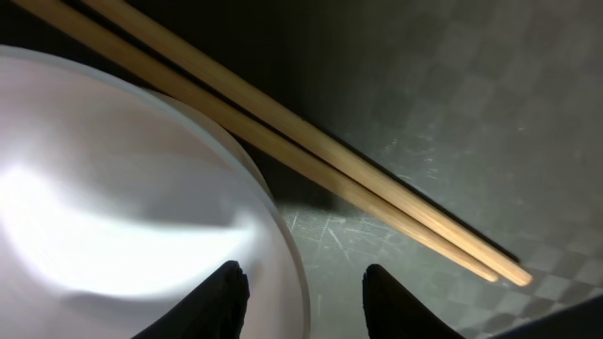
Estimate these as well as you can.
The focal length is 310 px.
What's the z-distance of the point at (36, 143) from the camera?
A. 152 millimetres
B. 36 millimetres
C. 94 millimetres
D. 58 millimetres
C

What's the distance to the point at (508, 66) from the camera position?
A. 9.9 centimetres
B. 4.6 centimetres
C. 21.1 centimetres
A

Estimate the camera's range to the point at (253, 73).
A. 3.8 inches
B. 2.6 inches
A

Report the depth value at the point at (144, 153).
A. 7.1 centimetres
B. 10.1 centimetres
B

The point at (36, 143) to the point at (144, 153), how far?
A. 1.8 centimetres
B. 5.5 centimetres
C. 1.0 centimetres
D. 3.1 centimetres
D

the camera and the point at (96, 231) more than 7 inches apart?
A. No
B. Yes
A

